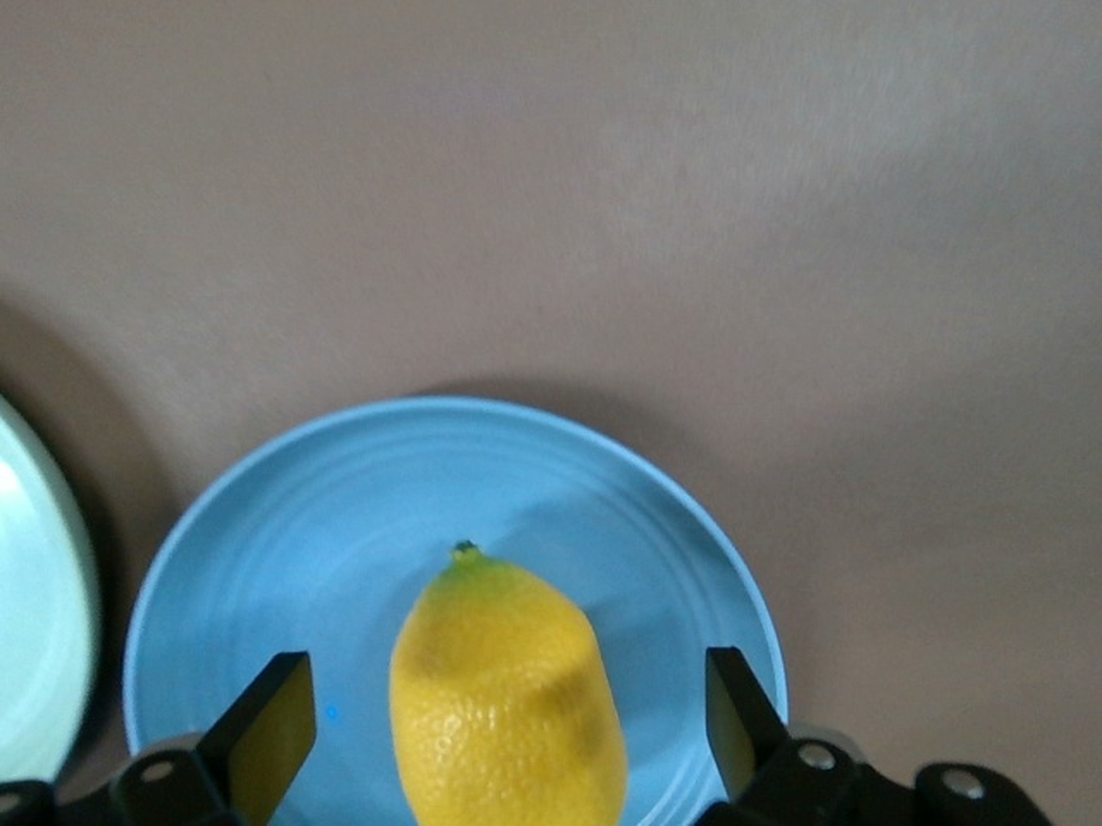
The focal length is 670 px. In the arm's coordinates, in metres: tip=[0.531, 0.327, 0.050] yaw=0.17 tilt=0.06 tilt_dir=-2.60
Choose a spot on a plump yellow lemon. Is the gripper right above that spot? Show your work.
Plump yellow lemon: at (503, 713)
Where the gripper would land: (511, 658)
Error right in the picture ~ 0.000 m
Error up in the picture ~ -0.008 m
Picture right, in the arm's axes = (cos(yaw), sin(yaw)) = (cos(0.17), sin(0.17)) = (0.986, 0.169)
Picture up, in the arm's axes = (-sin(yaw), cos(yaw)) = (-0.169, 0.986)
Move = error right * picture right + error up * picture up = 0.000 * (0.986, 0.169) + (-0.008) * (-0.169, 0.986) = (0.001, -0.008) m
New position = tip + move = (0.531, 0.327) + (0.001, -0.008) = (0.532, 0.319) m
Distance to move = sqrt(0.001**2 + (-0.008)**2) = 0.008 m
Lined up (within 0.02 m)? 0.008 < 0.02, so yes
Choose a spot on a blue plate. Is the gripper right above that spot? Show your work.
Blue plate: at (312, 549)
Where the gripper would land: (511, 658)
Error right in the picture ~ -0.065 m
Error up in the picture ~ 0.013 m
Picture right, in the arm's axes = (cos(yaw), sin(yaw)) = (cos(0.17), sin(0.17)) = (0.986, 0.169)
Picture up, in the arm's axes = (-sin(yaw), cos(yaw)) = (-0.169, 0.986)
Move = error right * picture right + error up * picture up = -0.065 * (0.986, 0.169) + 0.013 * (-0.169, 0.986) = (-0.066, 0.002) m
New position = tip + move = (0.531, 0.327) + (-0.066, 0.002) = (0.465, 0.329) m
Distance to move = sqrt((-0.066)**2 + 0.002**2) = 0.066 m
Lined up (within 0.02 m)? 0.066 >= 0.02, so no
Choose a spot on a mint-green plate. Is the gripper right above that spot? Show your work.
Mint-green plate: at (47, 568)
Where the gripper would land: (511, 658)
Error right in the picture ~ -0.151 m
Error up in the picture ~ 0.006 m
Picture right, in the arm's axes = (cos(yaw), sin(yaw)) = (cos(0.17), sin(0.17)) = (0.986, 0.169)
Picture up, in the arm's axes = (-sin(yaw), cos(yaw)) = (-0.169, 0.986)
Move = error right * picture right + error up * picture up = -0.151 * (0.986, 0.169) + 0.006 * (-0.169, 0.986) = (-0.150, -0.020) m
New position = tip + move = (0.531, 0.327) + (-0.150, -0.020) = (0.381, 0.307) m
Distance to move = sqrt((-0.150)**2 + (-0.020)**2) = 0.151 m
Lined up (within 0.02 m)? 0.151 >= 0.02, so no
